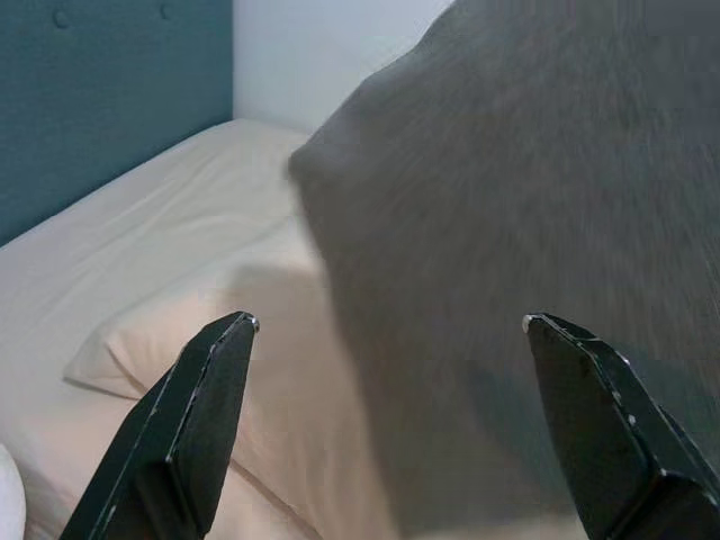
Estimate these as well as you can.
Quick one: depth of point column 222, row 165?
Looks like 91.6 centimeters.
Quick check: how far is point column 232, row 374 from point column 100, row 297?
It's about 63.8 centimeters.
Where along the depth axis is point column 675, row 323, counting from the camera?
Close to 10.5 centimeters.
Can you tell how far point column 50, row 442 is from the camera?
Point column 50, row 442 sits about 45.7 centimeters away.
